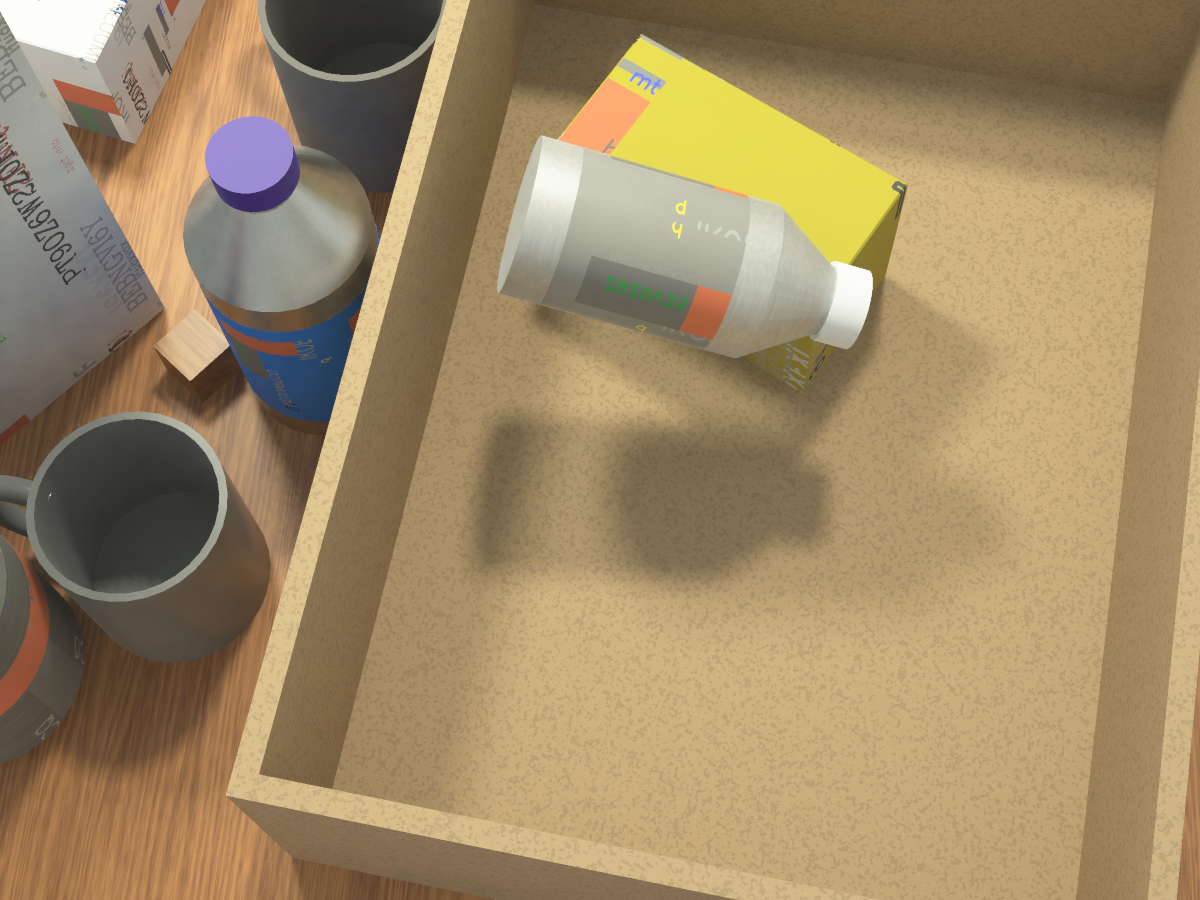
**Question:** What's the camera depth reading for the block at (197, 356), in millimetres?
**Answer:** 769

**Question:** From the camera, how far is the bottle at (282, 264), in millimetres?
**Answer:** 660

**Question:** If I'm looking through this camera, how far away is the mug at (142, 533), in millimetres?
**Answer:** 762

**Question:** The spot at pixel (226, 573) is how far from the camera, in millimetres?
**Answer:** 701

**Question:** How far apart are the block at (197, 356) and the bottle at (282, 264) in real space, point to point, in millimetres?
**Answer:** 124

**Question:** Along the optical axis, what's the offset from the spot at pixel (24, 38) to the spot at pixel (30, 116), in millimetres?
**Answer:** -129

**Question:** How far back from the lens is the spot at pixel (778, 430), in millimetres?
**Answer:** 772

